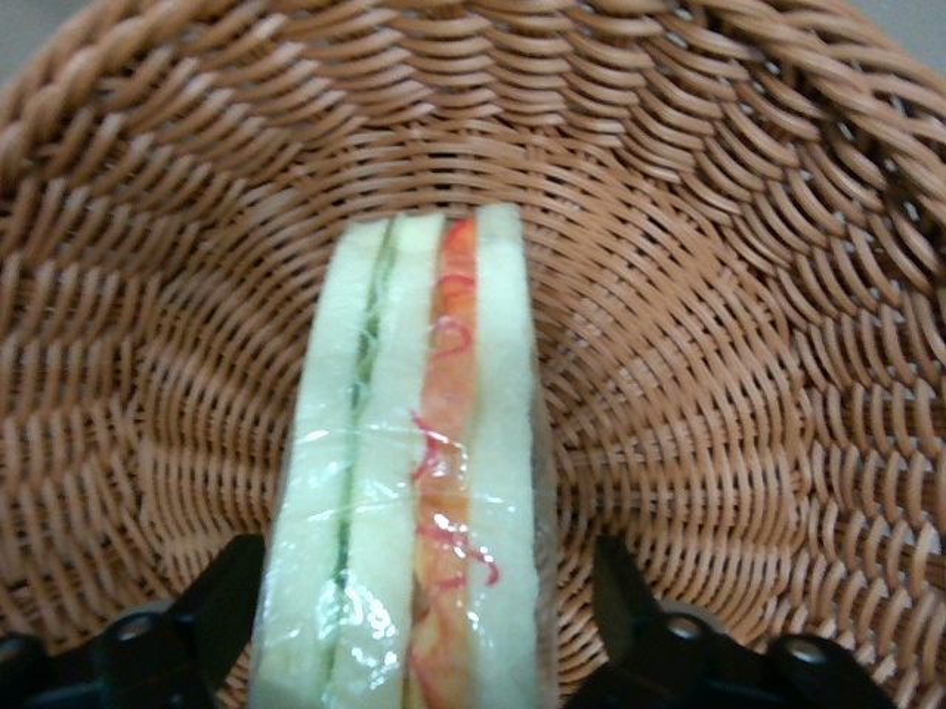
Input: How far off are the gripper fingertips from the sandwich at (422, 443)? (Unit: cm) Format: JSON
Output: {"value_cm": 6.5}
